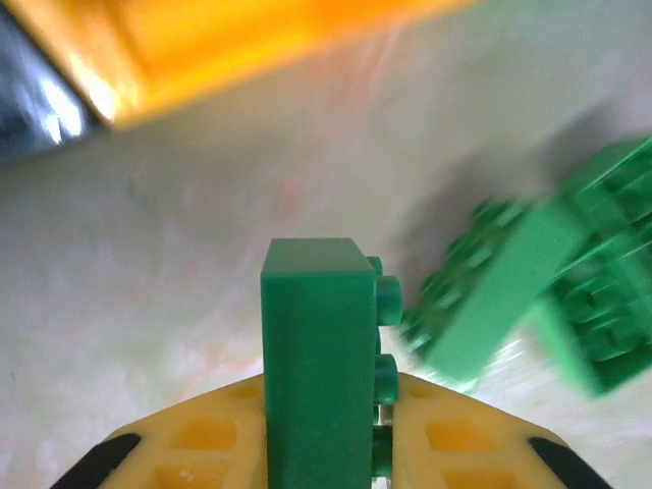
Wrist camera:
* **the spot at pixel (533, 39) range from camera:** 15 cm.
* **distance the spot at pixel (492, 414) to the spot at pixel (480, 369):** 6 cm.
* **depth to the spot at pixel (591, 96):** 15 cm.
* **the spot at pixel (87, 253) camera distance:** 14 cm.
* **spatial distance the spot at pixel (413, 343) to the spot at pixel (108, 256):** 11 cm.
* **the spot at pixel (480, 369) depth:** 12 cm.
